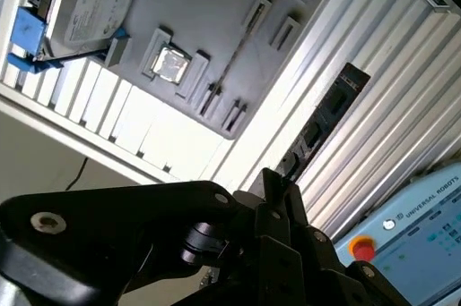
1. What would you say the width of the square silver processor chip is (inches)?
1.3 inches.
